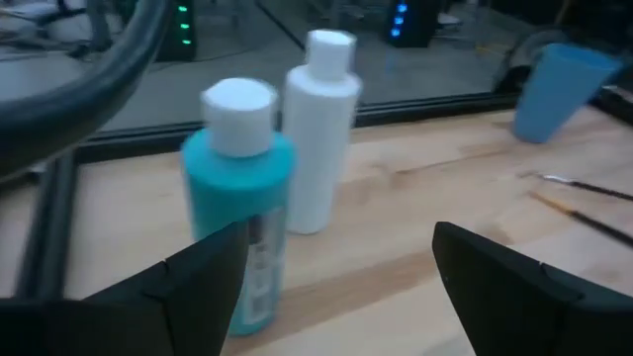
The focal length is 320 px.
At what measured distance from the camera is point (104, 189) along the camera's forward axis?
287mm

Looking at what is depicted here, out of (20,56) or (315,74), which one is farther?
(20,56)

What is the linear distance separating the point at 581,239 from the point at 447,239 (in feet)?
1.096

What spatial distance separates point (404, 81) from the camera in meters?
2.789

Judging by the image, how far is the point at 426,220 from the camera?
32.0cm

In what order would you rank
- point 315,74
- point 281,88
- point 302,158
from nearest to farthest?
point 315,74 < point 302,158 < point 281,88

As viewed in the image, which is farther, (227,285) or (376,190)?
(376,190)

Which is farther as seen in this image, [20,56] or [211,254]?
[20,56]

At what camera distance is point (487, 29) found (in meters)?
4.346

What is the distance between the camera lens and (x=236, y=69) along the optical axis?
251.1 centimetres

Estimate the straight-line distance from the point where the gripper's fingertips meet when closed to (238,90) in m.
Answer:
0.068

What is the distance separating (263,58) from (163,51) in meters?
0.779

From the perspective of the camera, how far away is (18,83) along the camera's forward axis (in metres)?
1.936

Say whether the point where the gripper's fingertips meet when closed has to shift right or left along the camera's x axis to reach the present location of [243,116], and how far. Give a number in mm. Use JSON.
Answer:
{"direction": "left", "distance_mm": 37}

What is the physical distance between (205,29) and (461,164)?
10.775 feet

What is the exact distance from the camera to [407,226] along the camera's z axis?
309 millimetres

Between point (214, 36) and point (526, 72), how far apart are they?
2944 millimetres

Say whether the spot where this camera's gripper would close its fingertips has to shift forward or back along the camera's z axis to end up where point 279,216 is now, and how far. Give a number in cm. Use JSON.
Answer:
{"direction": "forward", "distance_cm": 3.8}

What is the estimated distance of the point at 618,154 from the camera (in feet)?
1.618

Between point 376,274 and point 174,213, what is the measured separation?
18.0 cm

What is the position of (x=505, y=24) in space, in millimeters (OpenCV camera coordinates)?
(2619, -2194, 4433)

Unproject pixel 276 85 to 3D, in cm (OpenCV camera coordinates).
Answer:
(-31.5, -71.7, 240.3)

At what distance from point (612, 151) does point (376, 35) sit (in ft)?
11.805

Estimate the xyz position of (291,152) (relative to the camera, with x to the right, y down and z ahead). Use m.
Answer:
(-0.012, -0.013, 0.142)

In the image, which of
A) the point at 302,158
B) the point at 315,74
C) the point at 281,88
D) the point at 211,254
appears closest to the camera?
the point at 211,254

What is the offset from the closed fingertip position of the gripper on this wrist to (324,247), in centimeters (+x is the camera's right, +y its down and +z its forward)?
(-0.5, 3.8, 16.6)

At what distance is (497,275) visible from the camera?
0.249ft
